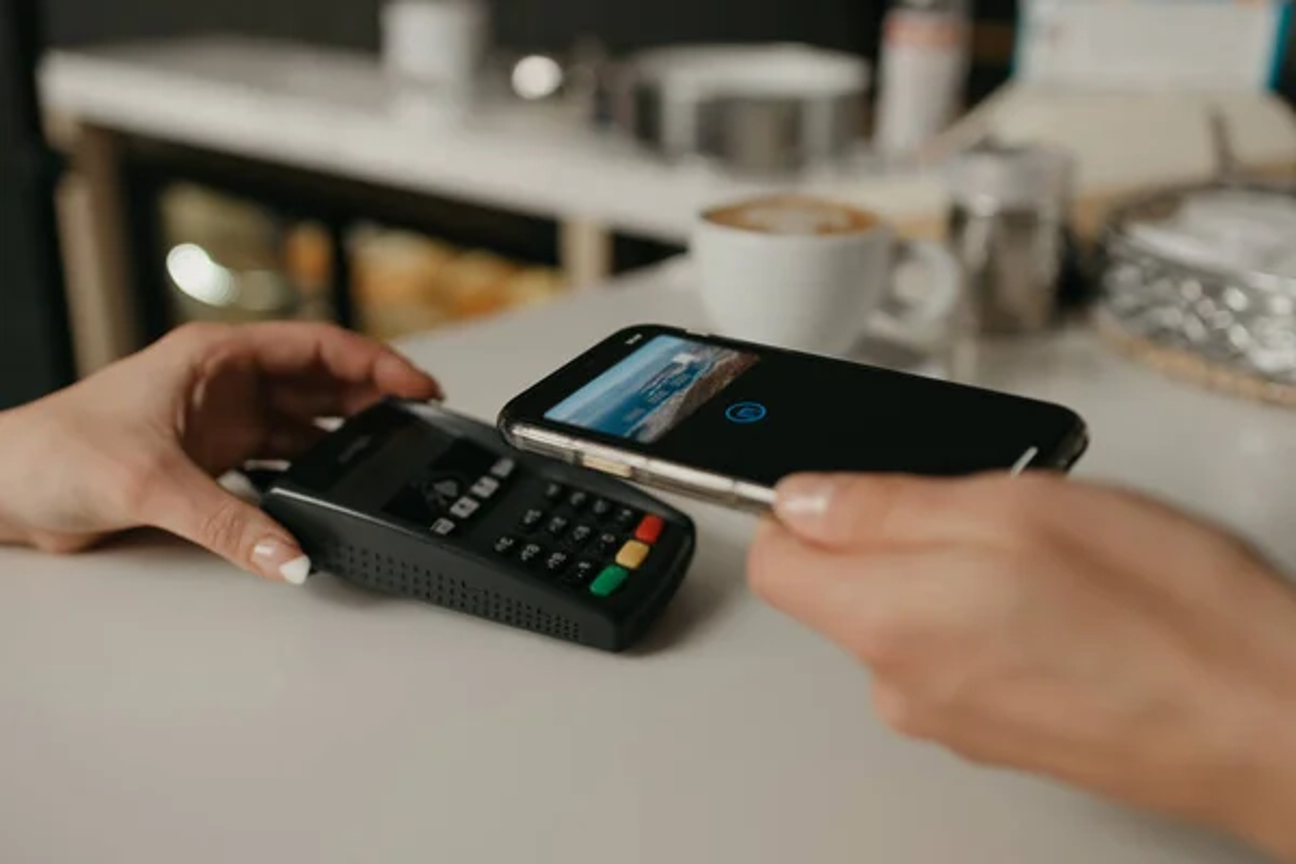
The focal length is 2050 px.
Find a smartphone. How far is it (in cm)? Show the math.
Position in the image: (772, 420)
Edges: (508, 407), (1087, 437)
Span in the image = sqrt((1087 - 508)**2 + (437 - 407)**2) = 580 px
True span ~ 13.9 cm
Depth = focal length * true span / span in the image = 2050 * 13.9 / 580 = 49.1 cm
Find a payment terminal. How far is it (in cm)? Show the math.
Position in the image: (484, 528)
Edges: (264, 480), (679, 579)
Span in the image = sqrt((679 - 264)**2 + (579 - 480)**2) = 427 px
True span ~ 10.9 cm
Depth = focal length * true span / span in the image = 2050 * 10.9 / 427 = 52.3 cm
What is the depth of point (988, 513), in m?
0.434
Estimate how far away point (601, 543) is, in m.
0.527
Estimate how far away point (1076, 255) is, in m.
0.729
